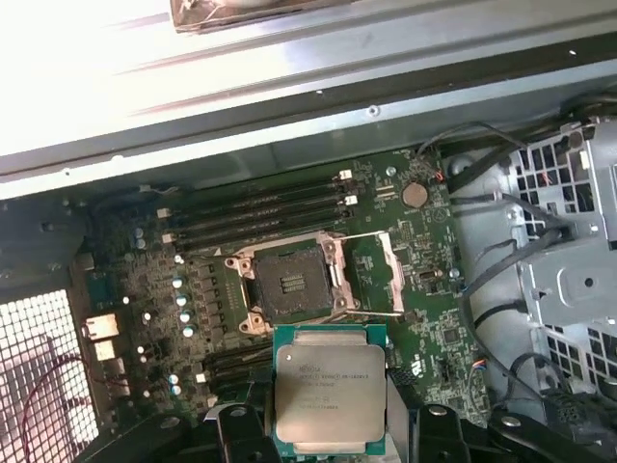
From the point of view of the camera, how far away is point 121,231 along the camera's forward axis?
1.043 ft

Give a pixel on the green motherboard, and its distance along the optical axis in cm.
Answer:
(439, 333), 32.4 cm

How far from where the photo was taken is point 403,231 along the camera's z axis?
32.2cm

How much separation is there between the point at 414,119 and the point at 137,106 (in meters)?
0.246

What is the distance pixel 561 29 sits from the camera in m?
0.342

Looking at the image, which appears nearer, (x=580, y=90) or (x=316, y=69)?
(x=580, y=90)

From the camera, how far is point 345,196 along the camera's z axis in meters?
0.314

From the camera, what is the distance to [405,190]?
316 millimetres

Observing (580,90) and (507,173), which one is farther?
(507,173)

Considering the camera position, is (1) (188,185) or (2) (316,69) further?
(2) (316,69)

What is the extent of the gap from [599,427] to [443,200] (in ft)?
0.611

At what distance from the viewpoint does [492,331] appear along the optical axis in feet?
1.100

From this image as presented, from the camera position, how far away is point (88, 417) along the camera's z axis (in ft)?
0.903

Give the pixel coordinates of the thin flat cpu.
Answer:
(330, 397)

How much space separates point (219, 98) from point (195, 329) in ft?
0.664

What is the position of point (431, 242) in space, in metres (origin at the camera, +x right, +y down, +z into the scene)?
(0.104, 0.005, 0.323)

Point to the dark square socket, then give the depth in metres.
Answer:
[290,284], 0.318 metres

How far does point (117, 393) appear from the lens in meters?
0.305

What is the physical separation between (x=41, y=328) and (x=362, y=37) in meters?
0.341

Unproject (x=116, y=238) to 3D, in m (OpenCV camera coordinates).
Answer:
(-0.161, 0.002, 0.318)
